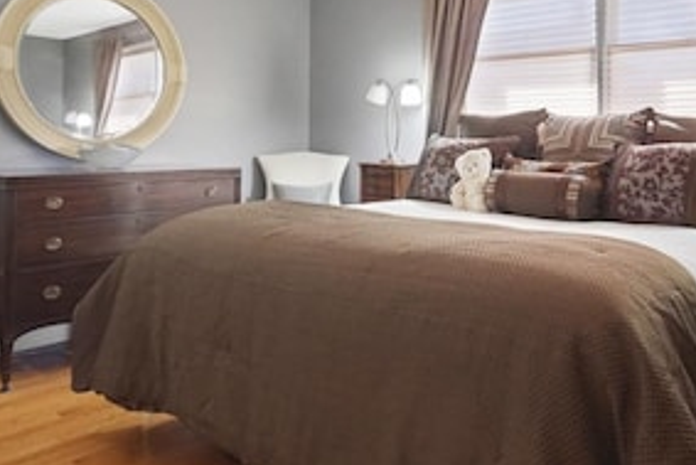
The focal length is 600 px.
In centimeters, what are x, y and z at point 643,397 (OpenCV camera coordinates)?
(58, 31, 117)

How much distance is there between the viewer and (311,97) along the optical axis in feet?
15.8

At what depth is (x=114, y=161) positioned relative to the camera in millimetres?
3873

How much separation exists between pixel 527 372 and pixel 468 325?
18cm

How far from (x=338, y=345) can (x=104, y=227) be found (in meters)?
2.07

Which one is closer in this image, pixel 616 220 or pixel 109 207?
pixel 616 220

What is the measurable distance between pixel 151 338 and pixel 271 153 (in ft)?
8.32

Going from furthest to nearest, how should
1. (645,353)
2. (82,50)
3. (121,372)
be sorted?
(82,50)
(121,372)
(645,353)

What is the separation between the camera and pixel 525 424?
1.24 m

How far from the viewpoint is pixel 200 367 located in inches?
82.9

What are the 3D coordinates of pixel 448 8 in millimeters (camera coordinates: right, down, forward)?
(665, -1466, 3697)

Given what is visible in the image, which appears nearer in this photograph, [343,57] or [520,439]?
[520,439]

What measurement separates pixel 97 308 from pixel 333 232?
42.2 inches

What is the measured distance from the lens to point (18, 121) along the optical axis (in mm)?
3441

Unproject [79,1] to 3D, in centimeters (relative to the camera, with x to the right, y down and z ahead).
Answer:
(-151, -136, 354)

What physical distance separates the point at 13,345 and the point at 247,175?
1.76m

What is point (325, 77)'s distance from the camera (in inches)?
183

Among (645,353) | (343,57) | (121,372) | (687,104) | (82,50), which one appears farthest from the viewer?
(343,57)

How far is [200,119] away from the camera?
13.7 feet

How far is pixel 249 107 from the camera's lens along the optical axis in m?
4.44

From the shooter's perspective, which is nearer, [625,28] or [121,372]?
[121,372]

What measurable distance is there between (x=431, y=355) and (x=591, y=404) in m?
0.37

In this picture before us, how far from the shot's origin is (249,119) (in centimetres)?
445
